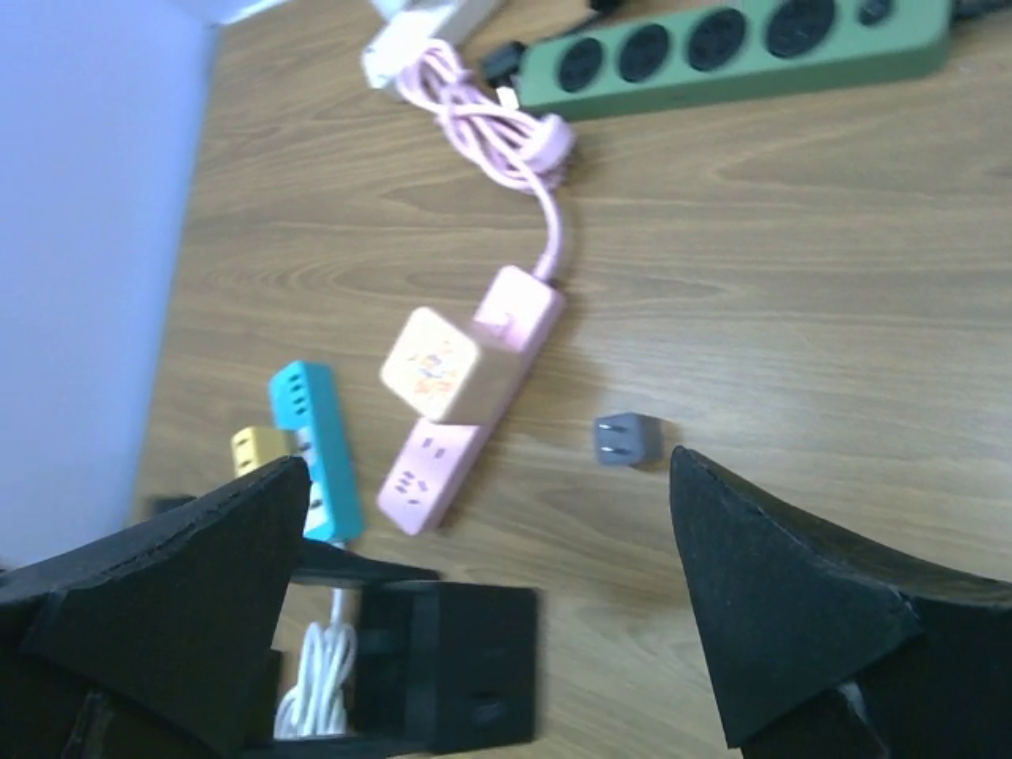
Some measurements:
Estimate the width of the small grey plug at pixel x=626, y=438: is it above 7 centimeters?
no
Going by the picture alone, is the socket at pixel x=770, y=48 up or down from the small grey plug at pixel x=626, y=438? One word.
up
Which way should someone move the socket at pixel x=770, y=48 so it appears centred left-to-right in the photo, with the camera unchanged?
left
